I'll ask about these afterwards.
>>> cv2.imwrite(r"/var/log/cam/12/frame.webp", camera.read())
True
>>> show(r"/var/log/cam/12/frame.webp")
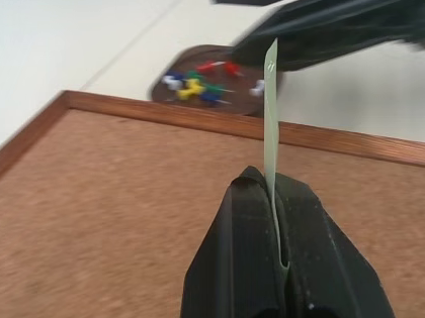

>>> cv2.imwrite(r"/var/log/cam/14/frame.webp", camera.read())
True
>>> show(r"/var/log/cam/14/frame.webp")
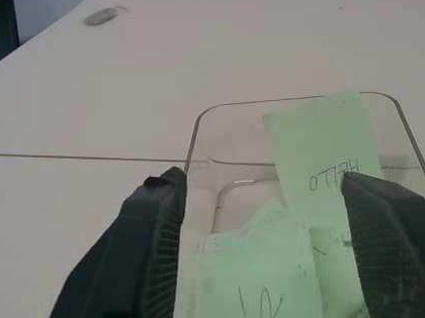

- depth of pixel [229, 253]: 19 cm
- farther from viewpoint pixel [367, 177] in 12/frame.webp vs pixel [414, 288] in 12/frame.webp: pixel [367, 177] in 12/frame.webp
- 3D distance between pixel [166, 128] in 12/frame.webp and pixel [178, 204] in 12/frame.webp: 7 cm
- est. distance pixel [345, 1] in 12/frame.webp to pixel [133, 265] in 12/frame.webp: 14 cm
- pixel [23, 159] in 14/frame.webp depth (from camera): 32 cm
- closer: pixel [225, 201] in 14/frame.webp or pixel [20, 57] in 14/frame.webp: pixel [225, 201] in 14/frame.webp
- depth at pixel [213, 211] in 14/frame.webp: 24 cm
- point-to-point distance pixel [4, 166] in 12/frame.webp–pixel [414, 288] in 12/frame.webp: 23 cm
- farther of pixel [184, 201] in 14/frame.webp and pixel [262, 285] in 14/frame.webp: pixel [262, 285] in 14/frame.webp
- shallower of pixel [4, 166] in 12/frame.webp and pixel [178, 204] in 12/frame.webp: pixel [178, 204] in 12/frame.webp
